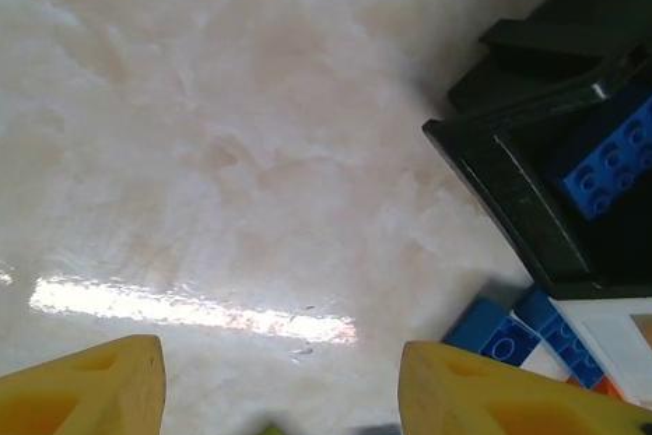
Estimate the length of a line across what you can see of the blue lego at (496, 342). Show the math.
True span ≈ 3.8 cm
Edge pixels: (462, 317), (523, 362)
Span in pixels = √((523 − 462)² + (362 − 317)²) = 76 px
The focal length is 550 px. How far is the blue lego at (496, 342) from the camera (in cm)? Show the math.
Depth = focal length × true span ÷ span in pixels = 550 × 3.8 ÷ 76 = 27.5 cm
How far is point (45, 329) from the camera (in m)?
0.229
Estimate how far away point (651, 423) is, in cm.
6.5
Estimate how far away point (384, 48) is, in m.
0.236
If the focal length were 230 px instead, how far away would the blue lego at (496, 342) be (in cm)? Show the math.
Depth = focal length × true span ÷ span in pixels = 230 × 3.8 ÷ 76 = 11.5 cm
